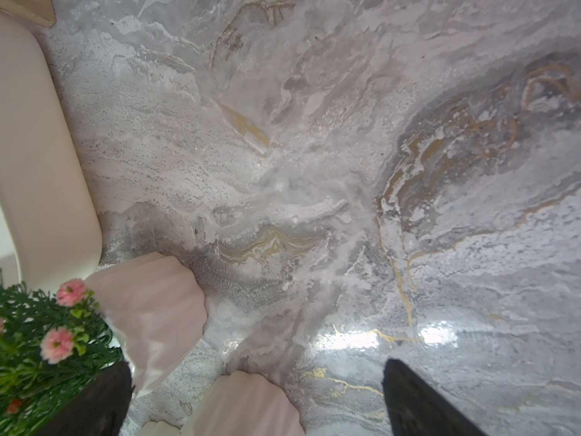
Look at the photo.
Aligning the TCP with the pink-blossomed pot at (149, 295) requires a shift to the left.
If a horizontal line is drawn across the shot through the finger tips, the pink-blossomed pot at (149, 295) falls above it.
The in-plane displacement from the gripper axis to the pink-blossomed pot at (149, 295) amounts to 7.3 centimetres to the left and 3.1 centimetres down.
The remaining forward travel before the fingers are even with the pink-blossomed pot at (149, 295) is 7.7 centimetres.
